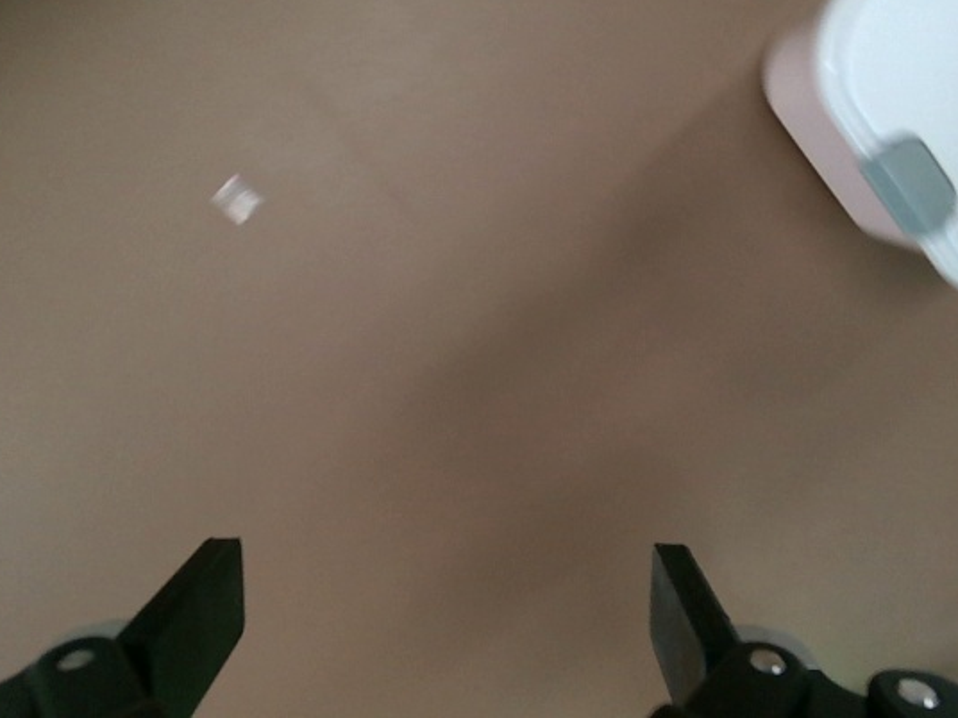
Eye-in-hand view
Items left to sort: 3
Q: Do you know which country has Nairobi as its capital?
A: Kenya
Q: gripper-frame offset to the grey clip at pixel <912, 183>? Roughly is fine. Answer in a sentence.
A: The three-part move needed to put the fingertips on the grey clip at pixel <912, 183> is 26 cm to the right, 11 cm up and 26 cm forward.
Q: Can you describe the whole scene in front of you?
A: I'm looking at a mostly bare brown surface with soft shadows across it. A pink container with a white lid and a grey clip is partly in view at the upper right, and a small pale square lies toward the upper left. My two black gripper fingers are spread apart at the bottom, with nothing between them.
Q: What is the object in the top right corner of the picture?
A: A pink container with a white lid
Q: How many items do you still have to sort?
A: I still have 3 items left to sort.
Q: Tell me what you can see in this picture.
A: A plain brown surface with part of a white-lidded pink container, a tiny pale square piece, and two black gripper fingers at the bottom edge.
